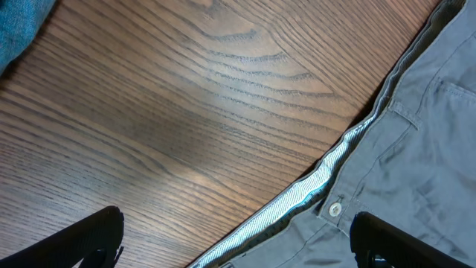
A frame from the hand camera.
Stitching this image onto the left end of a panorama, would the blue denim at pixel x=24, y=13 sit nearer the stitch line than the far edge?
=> no
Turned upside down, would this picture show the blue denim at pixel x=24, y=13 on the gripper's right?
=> yes
